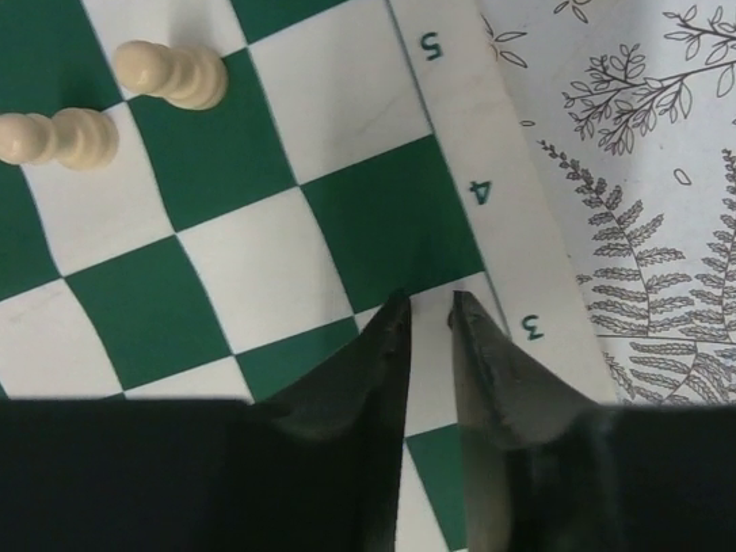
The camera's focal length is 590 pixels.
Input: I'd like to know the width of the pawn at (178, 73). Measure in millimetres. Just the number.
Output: 12
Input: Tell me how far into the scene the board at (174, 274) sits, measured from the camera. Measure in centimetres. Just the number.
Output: 15.8
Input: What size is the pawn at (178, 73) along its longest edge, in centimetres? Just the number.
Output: 2.5
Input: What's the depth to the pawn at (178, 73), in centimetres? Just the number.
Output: 13.4
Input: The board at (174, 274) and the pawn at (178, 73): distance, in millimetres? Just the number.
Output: 55
